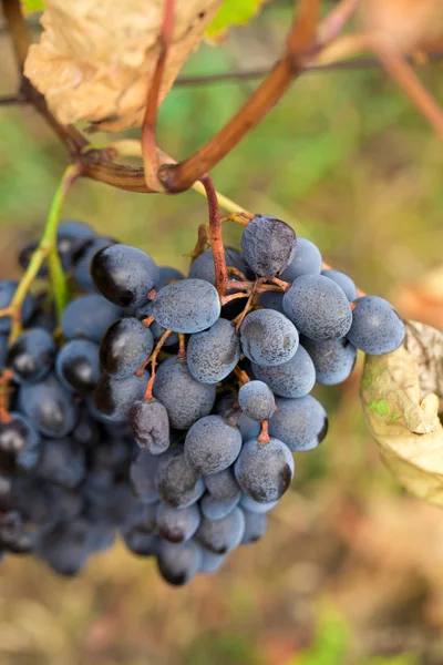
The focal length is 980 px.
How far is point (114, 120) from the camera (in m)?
0.260
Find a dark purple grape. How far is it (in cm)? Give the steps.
Position in the image: (124, 275)
Edges: (92, 258), (152, 288)
Size in pixels = √((152 − 92)² + (288 − 258)²) = 67 px
Physical size ≈ 1.7 cm
Depth = focal length × physical size ÷ size in pixels = 980 × 1.7 ÷ 67 = 24.9 cm
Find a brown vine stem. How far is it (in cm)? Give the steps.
Position in the image: (216, 236)
Edges: (206, 173), (223, 295)
Size in pixels = √((223 − 206)² + (295 − 173)²) = 123 px
Physical size ≈ 3.0 cm
Depth = focal length × physical size ÷ size in pixels = 980 × 3.0 ÷ 123 = 23.9 cm
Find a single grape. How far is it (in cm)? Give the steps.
Position in the image: (182, 394)
Edges: (163, 361), (197, 419)
Size in pixels = √((197 − 163)² + (419 − 361)²) = 67 px
Physical size ≈ 1.7 cm
Depth = focal length × physical size ÷ size in pixels = 980 × 1.7 ÷ 67 = 24.9 cm
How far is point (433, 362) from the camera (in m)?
0.281
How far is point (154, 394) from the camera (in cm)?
25.8
